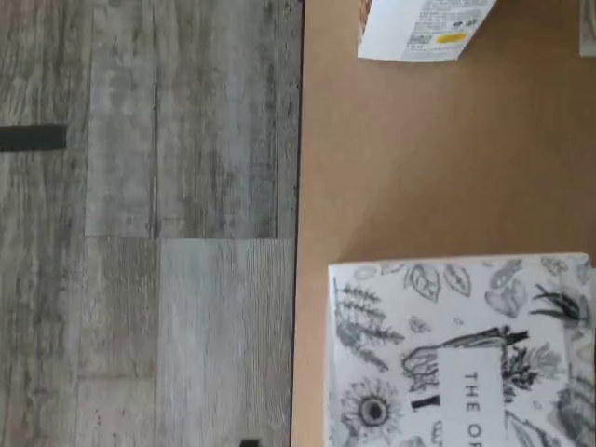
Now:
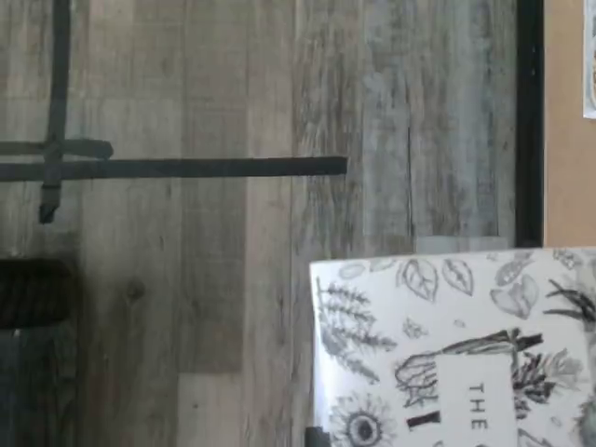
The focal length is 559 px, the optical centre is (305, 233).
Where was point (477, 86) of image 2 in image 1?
[252, 25]
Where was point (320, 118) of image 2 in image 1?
[33, 71]
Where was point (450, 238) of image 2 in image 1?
[209, 241]
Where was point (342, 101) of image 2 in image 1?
[63, 45]
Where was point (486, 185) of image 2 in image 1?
[263, 166]
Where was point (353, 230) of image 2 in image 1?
[72, 228]
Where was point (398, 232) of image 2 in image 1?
[136, 231]
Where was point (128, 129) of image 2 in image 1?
out of view
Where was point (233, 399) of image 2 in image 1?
out of view
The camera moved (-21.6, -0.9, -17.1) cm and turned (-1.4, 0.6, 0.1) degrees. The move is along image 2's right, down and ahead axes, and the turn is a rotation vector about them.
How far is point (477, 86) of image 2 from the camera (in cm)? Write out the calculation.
Match in image 1: (252, 25)
Lens distortion: small
With the camera's turn undone = (252, 25) rotated by (1.4, -0.6, -0.1) degrees = (245, 9)
Disparity in x = 245 − 477 = -232 px
Pixels from centre = 245 − 305 = -60 px
Depth = (focal length × move right − pixels from centre × move ahead) / disparity = (559 × (-21.6) − (-60) × (-17.1)) / (-232) = (-12074.4 − 1026) / (-232) = -13100.4 / (-232) = 56.5 cm
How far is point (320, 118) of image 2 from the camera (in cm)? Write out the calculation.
Match in image 1: (33, 71)
Lens distortion: small
With the camera's turn undone = (33, 71) rotated by (1.4, -0.6, -0.1) degrees = (23, 56)
Disparity in x = 23 − 320 = -297 px
Pixels from centre = 23 − 305 = -282 px
Depth = (focal length × move right − pixels from centre × move ahead) / disparity = (559 × (-21.6) − (-282) × (-17.1)) / (-297) = (-12074.4 − 4822.2) / (-297) = -16896.6 / (-297) = 56.9 cm
